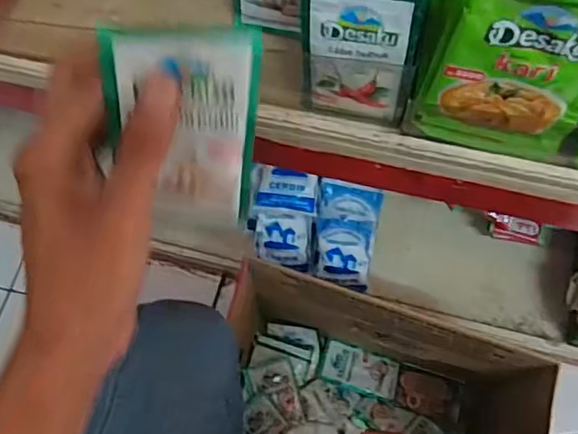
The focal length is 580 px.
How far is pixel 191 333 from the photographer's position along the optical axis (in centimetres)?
47.2

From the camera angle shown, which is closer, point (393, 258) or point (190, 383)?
point (190, 383)

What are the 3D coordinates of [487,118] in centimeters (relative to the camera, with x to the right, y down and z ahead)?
(11.7, -5.8, 34.0)

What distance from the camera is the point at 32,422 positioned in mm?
252

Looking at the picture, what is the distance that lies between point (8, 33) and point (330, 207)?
0.435m

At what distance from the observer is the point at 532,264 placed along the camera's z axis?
773mm

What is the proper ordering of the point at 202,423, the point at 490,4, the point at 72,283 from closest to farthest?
the point at 72,283
the point at 490,4
the point at 202,423

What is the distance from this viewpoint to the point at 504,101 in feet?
1.061

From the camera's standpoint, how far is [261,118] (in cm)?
38.8

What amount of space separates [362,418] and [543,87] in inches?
22.00

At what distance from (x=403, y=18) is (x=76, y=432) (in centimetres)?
26.5

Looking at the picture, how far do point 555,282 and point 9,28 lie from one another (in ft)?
2.275

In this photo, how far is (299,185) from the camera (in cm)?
72.3

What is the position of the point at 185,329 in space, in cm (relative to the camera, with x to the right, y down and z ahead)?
(-8.4, 9.1, 47.1)

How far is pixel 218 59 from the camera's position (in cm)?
24.1

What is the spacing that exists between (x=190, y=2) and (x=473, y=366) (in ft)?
1.441

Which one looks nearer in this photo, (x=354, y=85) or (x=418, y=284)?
(x=354, y=85)

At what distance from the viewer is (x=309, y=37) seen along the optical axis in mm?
327

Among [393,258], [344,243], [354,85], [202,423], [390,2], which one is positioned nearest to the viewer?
[390,2]

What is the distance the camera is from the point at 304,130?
38.7 centimetres

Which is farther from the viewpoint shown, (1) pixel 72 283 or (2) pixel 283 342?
(2) pixel 283 342

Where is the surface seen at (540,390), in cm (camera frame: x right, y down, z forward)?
(23.4, 16.2, 53.7)

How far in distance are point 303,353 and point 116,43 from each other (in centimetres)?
62.1
